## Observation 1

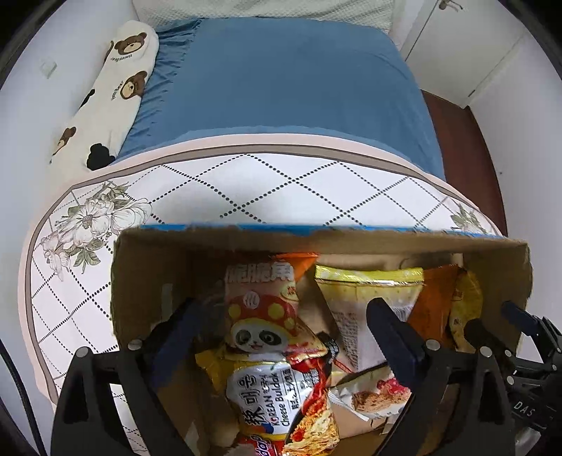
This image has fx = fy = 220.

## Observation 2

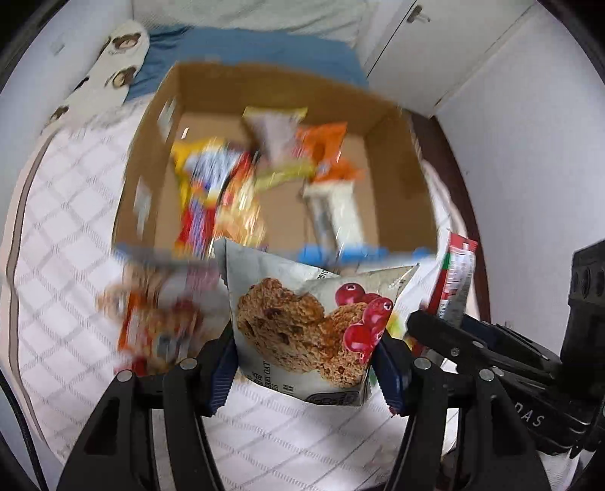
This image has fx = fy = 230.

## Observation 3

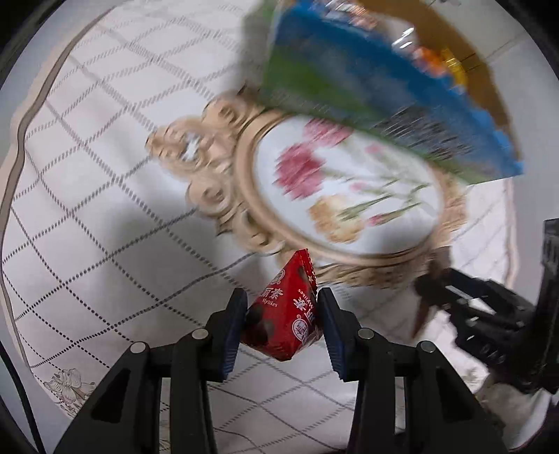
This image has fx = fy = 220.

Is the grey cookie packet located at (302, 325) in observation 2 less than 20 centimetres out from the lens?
yes
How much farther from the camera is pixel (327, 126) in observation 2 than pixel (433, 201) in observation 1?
10.2 centimetres
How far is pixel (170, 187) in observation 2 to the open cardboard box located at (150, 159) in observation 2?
6.3 centimetres
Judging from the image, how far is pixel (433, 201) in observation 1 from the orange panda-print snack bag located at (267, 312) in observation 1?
25.8 centimetres
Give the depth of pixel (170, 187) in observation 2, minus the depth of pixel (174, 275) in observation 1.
14.0 centimetres
